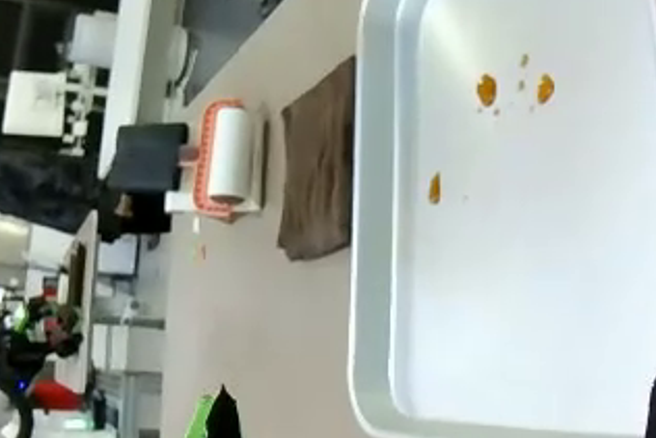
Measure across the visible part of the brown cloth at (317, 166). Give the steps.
Physical size ≈ 16.4 cm
Edges: (314, 259), (320, 82)
Apparent size = √((320 − 314)² + (259 − 82)²) = 177 px
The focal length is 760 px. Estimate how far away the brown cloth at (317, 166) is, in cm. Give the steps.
Distance = focal length × physical size ÷ apparent size = 760 × 16.4 ÷ 177 = 70.4 cm
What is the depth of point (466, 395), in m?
0.439
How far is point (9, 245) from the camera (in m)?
5.587
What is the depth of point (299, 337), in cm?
69.3
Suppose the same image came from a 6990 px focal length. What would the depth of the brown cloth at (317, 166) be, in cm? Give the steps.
Distance = focal length × physical size ÷ apparent size = 6990 × 16.4 ÷ 177 = 647.7 cm
